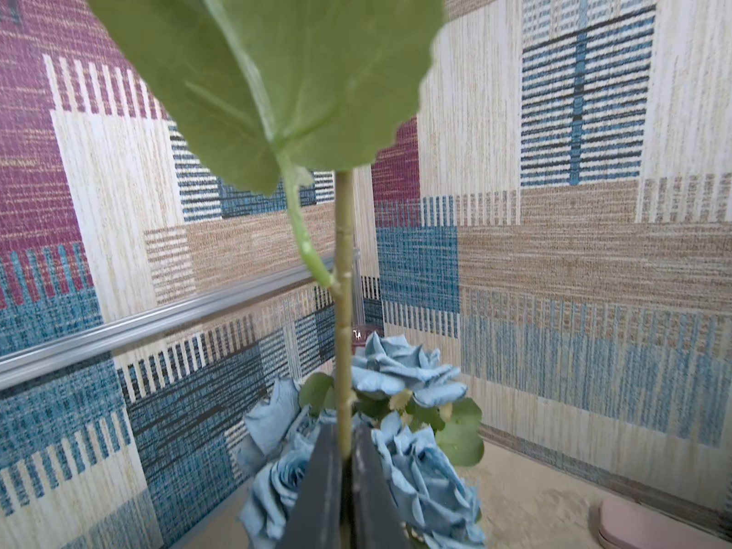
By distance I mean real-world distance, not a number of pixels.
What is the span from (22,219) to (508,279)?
30.49 inches

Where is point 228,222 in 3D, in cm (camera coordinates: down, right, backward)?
(-9.5, -26.8, -57.1)

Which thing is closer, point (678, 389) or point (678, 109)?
point (678, 109)

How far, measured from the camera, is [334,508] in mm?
65

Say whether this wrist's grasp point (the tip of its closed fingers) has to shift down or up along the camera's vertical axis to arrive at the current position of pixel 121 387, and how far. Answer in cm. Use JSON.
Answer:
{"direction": "down", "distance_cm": 12.0}

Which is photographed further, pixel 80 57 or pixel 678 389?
pixel 678 389

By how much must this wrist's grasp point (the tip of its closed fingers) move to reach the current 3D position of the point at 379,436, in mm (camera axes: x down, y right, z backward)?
(52, 16, -112)

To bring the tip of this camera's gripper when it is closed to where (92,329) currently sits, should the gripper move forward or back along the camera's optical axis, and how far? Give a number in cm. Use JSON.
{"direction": "forward", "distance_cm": 29.9}

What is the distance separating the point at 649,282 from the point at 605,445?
0.309m

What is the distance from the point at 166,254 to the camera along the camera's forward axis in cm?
48.8

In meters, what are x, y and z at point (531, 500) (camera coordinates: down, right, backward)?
(0.368, 0.286, -0.573)

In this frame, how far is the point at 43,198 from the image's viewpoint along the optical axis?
1.172ft

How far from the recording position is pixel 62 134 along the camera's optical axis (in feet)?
1.192

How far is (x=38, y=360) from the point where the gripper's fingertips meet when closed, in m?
0.466

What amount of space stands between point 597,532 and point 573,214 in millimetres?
474

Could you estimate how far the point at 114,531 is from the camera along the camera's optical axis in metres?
0.469

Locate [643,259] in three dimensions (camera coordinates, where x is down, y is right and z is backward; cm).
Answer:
(-2.3, 43.3, -51.8)

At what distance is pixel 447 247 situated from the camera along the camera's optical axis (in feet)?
2.308

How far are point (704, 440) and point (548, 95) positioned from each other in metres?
0.572

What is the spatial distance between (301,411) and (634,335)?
1.872ft

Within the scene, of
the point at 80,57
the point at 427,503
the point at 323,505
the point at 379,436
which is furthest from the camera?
the point at 80,57

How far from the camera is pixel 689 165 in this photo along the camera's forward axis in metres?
0.464

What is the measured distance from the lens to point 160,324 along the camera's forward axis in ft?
1.468

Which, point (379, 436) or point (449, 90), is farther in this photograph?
point (449, 90)

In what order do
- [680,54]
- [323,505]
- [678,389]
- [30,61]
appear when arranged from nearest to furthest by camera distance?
[323,505] < [30,61] < [680,54] < [678,389]

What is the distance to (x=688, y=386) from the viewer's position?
1.747 ft

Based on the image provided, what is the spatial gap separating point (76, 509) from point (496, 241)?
81.5 cm
